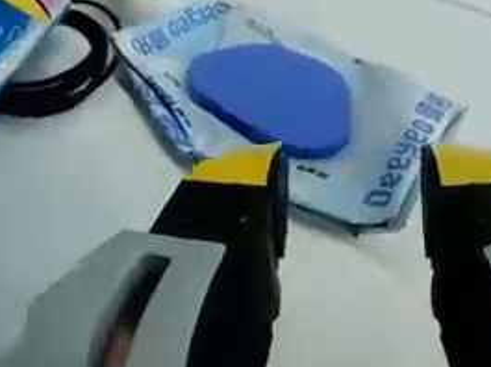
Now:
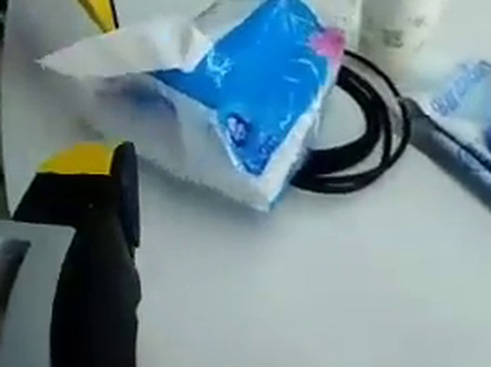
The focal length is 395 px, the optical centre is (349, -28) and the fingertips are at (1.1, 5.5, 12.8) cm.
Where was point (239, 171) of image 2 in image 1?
out of view
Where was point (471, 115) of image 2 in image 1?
[179, 53]
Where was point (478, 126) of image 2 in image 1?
[182, 63]
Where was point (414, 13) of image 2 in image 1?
out of view
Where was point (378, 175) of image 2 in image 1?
[80, 98]
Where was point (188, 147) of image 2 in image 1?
out of view
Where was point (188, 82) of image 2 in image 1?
out of view
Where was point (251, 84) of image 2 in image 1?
out of view
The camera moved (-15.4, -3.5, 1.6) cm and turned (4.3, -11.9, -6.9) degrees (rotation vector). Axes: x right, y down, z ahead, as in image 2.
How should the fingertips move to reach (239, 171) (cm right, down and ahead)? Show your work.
Same point in image 1: out of view, so can't triangulate
Depth by eye ≈ 14.6 cm
Right of the camera ≈ -4.6 cm
Down from the camera ≈ 8.4 cm
Offset = (right, down, depth) - fingertips = (-4.6, 8.4, 14.6) - (1.1, 5.5, 12.8) = (-5.7, 2.9, 1.8) cm
Between the fingers? no
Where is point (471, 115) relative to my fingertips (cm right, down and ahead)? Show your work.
Same point in image 1: (179, 53)
Lens distortion: too large to triangulate
Depth by eye ≈ 25.0 cm
Right of the camera ≈ 8.4 cm
Down from the camera ≈ 9.9 cm
Offset = (right, down, depth) - fingertips = (8.4, 9.9, 25.0) - (1.1, 5.5, 12.8) = (7.3, 4.4, 12.2) cm
Between the fingers? no
